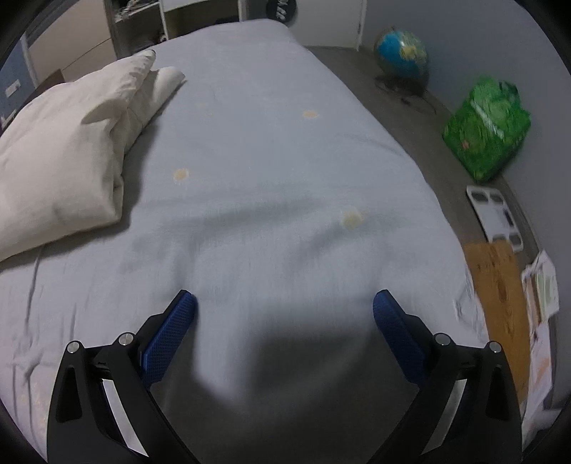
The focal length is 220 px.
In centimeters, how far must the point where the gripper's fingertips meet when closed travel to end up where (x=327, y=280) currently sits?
3.2

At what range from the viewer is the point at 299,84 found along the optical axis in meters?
0.214

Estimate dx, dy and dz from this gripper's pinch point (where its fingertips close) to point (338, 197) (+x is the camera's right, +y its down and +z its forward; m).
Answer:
(0.031, -0.058, 0.000)

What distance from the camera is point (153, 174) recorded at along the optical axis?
141 millimetres

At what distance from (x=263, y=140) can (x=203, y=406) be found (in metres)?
0.175

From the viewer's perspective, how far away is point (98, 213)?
11.0cm

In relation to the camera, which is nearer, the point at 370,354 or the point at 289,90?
the point at 370,354

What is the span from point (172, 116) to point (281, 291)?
8.30 inches

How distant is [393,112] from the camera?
2.738ft

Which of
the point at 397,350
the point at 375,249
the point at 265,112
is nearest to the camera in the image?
the point at 397,350

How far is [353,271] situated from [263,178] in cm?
7.7

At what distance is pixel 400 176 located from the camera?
143 mm

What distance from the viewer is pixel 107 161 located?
112 millimetres

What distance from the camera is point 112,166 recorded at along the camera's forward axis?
0.118 meters

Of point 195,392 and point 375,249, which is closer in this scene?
point 195,392

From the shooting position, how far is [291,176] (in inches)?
5.34

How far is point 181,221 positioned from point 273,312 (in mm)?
73

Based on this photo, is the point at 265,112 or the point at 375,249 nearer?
the point at 375,249

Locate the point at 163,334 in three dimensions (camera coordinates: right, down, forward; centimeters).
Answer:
(-4.9, 4.1, 7.1)

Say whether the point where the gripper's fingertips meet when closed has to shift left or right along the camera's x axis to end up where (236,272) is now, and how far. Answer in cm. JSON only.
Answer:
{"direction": "left", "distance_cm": 2.6}

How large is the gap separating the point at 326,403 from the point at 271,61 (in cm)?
39.4

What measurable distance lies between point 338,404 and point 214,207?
4.93 inches

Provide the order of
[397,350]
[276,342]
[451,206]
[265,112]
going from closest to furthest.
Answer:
[397,350]
[276,342]
[265,112]
[451,206]

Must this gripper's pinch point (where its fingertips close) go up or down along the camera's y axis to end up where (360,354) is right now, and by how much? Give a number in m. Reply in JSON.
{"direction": "down", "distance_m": 0.024}

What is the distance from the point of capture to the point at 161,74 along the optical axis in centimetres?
19.5

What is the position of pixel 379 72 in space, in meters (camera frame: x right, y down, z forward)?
(0.648, -1.099, 1.104)

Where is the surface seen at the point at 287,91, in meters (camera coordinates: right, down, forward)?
(0.002, -0.153, 0.203)
